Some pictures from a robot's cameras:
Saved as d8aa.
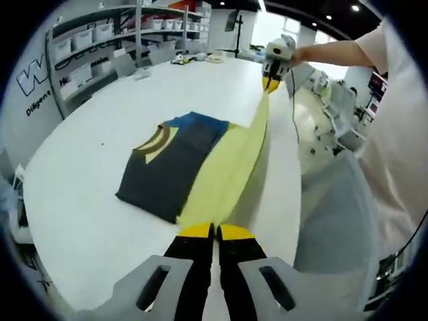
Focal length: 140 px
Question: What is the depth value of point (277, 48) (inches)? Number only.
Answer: 11.0

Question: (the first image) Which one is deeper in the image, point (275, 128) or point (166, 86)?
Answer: point (166, 86)

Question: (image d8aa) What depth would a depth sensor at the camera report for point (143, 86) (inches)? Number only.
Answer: 26.0

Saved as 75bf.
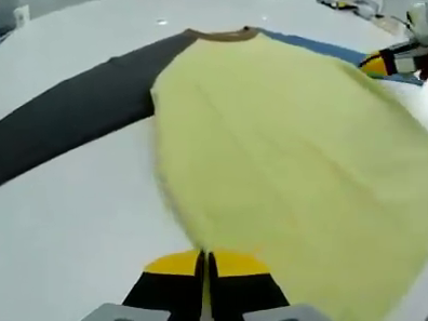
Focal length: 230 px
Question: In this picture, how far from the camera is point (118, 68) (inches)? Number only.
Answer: 10.0

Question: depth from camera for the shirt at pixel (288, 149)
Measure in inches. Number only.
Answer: 7.2

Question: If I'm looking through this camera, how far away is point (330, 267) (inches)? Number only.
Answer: 4.7

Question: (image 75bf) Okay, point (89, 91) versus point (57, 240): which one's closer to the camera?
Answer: point (57, 240)

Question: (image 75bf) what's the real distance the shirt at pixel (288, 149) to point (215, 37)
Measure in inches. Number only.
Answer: 9.3

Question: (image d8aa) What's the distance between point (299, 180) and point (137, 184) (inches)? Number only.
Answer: 15.7

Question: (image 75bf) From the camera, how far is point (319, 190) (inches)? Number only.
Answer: 6.2

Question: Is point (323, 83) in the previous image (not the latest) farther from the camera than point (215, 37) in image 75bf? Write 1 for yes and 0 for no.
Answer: 1

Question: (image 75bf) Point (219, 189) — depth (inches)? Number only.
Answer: 6.0

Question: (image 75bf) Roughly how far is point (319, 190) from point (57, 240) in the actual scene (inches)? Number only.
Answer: 7.3

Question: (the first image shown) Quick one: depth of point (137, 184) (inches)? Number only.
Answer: 10.9

